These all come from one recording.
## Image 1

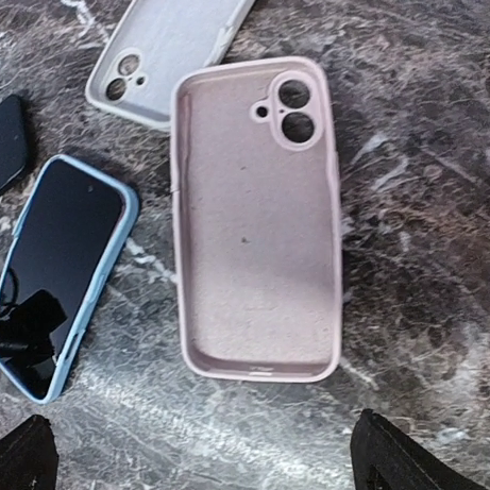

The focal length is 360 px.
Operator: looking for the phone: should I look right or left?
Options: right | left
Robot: left
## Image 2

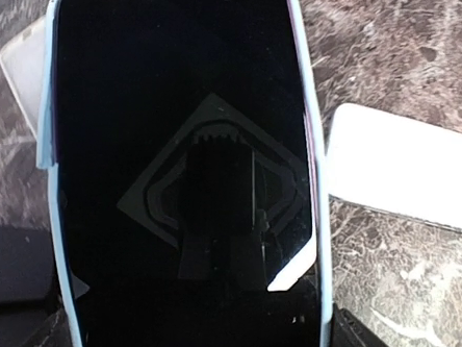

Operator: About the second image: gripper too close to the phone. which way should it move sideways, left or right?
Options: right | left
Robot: left
